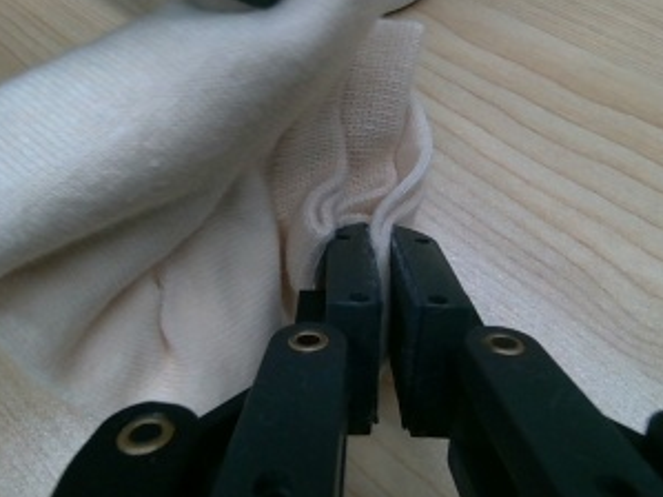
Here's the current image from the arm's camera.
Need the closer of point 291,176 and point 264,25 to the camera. Point 264,25.
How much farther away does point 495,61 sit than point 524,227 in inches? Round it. ~1 in.
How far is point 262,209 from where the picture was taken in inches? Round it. ~4 in.
